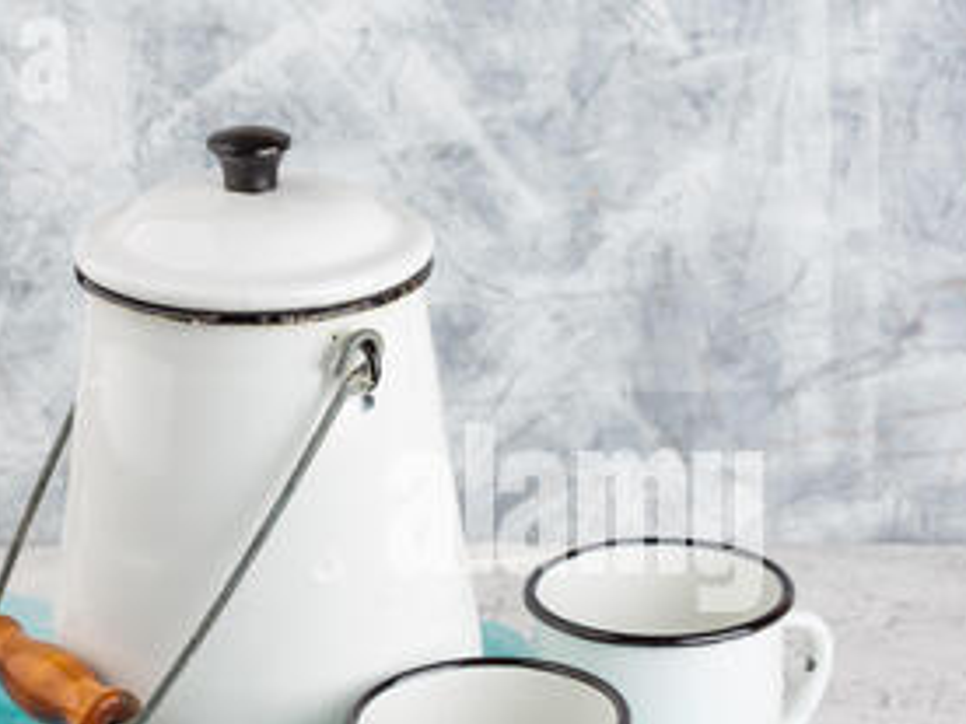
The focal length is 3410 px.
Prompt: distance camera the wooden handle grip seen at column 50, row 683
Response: about 101.8 cm

